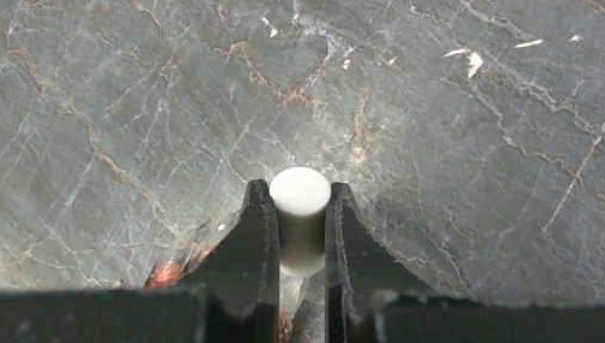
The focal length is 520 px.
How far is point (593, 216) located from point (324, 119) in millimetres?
87

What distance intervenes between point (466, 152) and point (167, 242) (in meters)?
0.111

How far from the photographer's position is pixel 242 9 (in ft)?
0.639

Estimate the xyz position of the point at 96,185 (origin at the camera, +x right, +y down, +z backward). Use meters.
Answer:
(-0.082, 0.005, -0.210)

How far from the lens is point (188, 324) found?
1.33 inches

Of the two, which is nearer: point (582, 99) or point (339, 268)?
point (339, 268)

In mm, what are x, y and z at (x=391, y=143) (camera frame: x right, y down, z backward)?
(29, -9, -170)

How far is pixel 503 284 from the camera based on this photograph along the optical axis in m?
0.154

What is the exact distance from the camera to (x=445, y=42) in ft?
0.545

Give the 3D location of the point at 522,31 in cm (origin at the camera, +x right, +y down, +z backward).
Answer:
(6.9, -4.4, -15.8)

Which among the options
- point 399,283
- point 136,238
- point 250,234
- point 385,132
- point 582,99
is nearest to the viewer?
point 399,283

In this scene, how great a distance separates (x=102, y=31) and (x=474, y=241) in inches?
6.67

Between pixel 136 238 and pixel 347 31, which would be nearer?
pixel 347 31

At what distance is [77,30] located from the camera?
0.223 m

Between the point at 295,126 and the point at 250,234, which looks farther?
the point at 295,126

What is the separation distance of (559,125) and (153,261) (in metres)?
0.147

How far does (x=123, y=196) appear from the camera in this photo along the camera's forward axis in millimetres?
205

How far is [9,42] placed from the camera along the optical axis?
0.236m

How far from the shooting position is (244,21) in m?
0.194

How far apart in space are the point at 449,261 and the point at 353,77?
0.222 feet

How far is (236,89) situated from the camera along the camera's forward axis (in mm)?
192

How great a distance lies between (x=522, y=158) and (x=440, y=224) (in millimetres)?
32

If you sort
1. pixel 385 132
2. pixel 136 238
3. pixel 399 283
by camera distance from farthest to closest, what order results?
pixel 136 238
pixel 385 132
pixel 399 283
